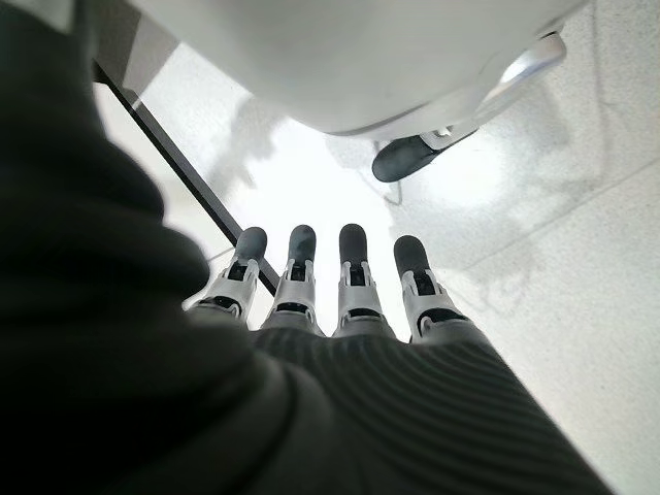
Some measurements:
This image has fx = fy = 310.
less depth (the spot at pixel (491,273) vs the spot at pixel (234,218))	the spot at pixel (491,273)
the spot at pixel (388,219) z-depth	56.5 centimeters
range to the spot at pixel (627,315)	48.1 centimeters
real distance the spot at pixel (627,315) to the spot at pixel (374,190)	44.9 centimeters
